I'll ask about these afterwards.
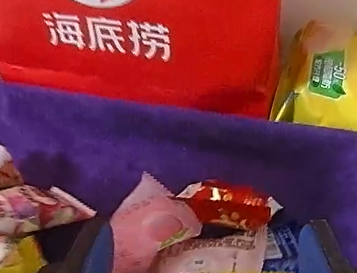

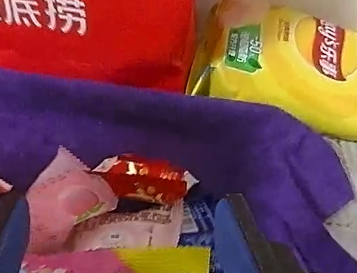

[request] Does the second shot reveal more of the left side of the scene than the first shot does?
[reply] no
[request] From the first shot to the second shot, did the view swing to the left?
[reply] no
